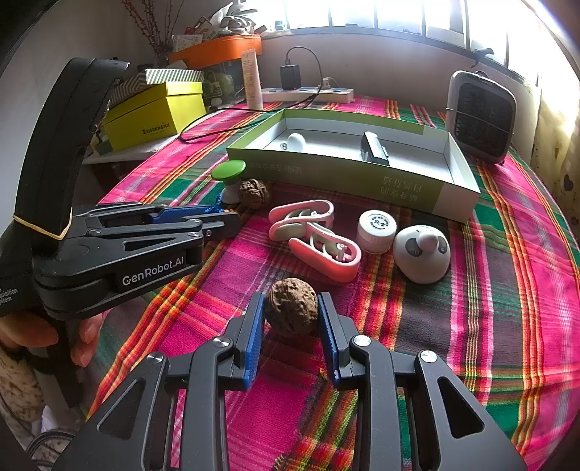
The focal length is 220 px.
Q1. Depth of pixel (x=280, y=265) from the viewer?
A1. about 15 cm

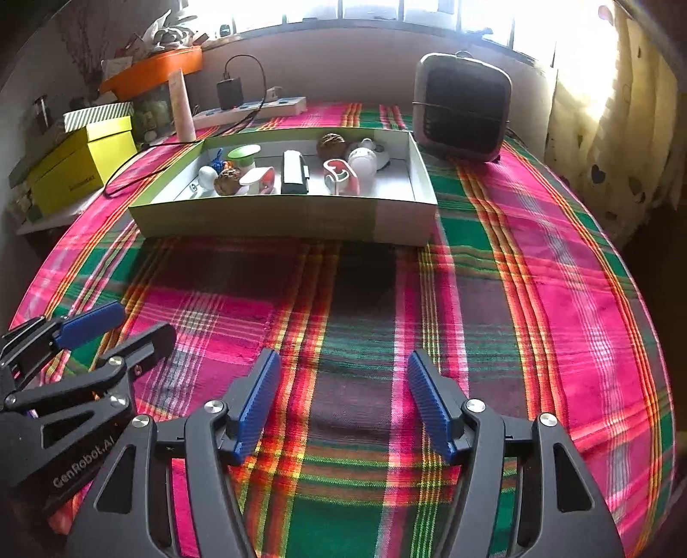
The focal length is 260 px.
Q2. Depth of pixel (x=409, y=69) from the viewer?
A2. about 44 cm

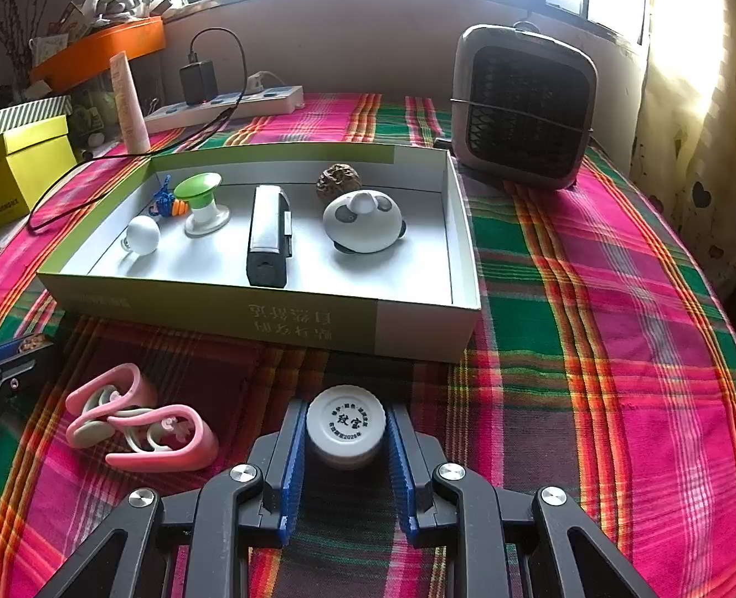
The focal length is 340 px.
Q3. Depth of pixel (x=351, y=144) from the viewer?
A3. about 22 cm

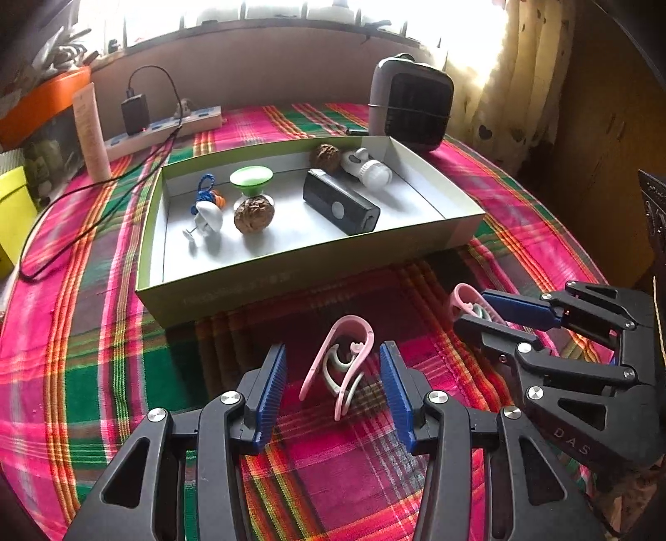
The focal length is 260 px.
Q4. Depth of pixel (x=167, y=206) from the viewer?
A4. about 18 cm

